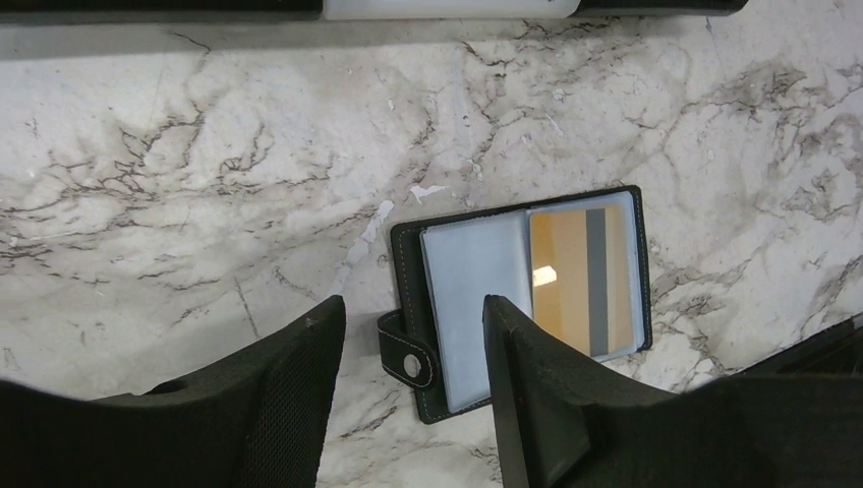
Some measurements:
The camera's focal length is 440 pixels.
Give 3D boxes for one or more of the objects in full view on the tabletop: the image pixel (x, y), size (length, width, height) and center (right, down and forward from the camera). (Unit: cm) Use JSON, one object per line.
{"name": "black leather card holder", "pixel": [407, 334], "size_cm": [13.3, 10.2, 4.7], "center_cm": [3.9, 3.3, 21.7]}

